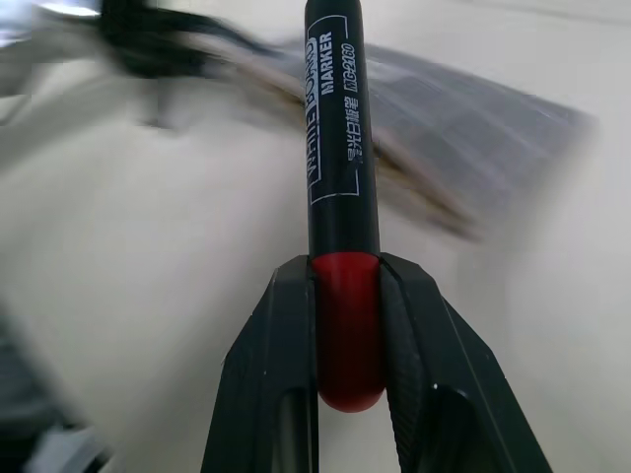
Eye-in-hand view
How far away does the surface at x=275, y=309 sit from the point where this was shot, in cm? 6.9
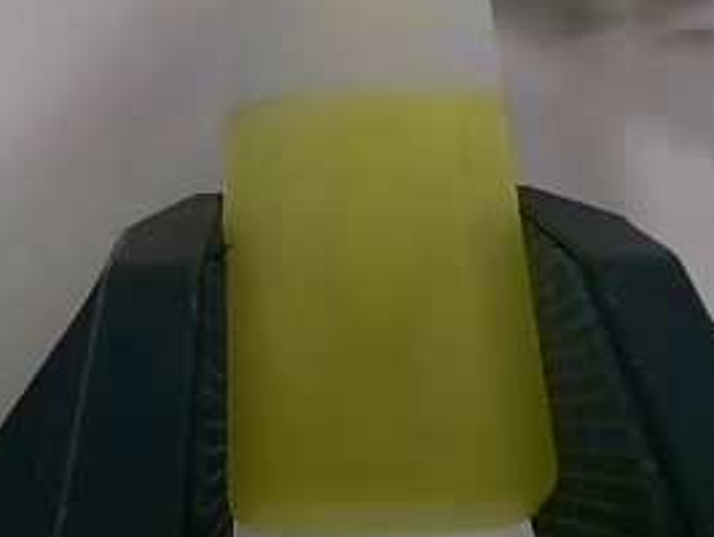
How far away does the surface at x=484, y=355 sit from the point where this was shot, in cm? 8.3
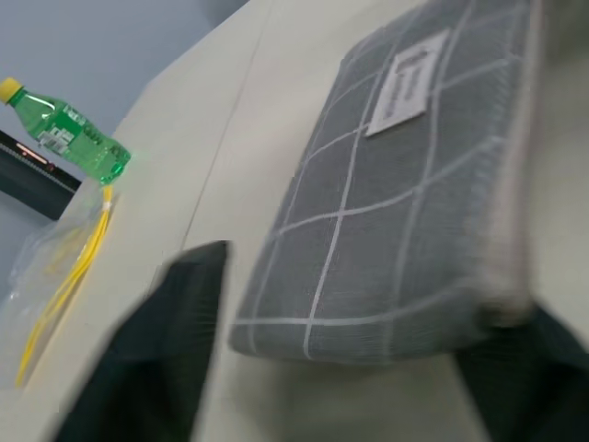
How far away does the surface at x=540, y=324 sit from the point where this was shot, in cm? 6.4
